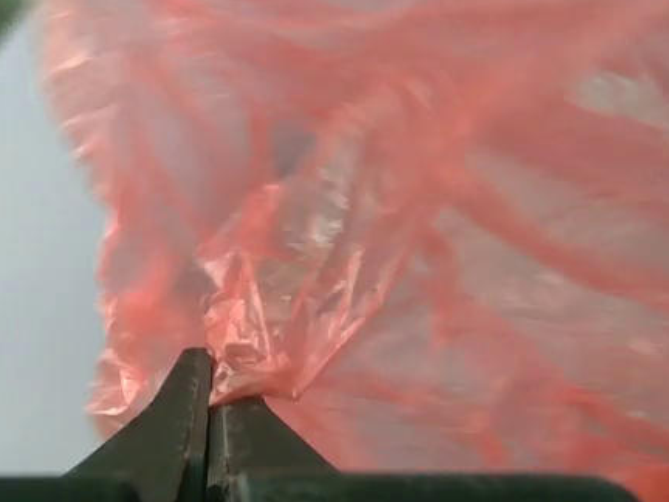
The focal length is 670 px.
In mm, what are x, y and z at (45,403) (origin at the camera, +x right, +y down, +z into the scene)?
(-354, 187, 771)

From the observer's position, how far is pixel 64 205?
788 millimetres

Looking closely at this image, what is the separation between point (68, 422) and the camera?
78.3cm

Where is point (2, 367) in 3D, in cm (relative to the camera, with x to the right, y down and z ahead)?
(-40.0, 14.1, 75.1)

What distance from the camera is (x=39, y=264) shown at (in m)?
0.773

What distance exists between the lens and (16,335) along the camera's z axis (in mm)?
759

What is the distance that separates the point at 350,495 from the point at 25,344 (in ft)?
2.713

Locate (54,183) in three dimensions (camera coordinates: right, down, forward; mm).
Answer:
(-344, -84, 784)

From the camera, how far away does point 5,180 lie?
759 millimetres

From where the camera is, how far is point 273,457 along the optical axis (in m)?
0.083

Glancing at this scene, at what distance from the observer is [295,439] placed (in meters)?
0.088

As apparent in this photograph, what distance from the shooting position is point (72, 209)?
2.599 ft

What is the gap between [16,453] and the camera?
0.754 m
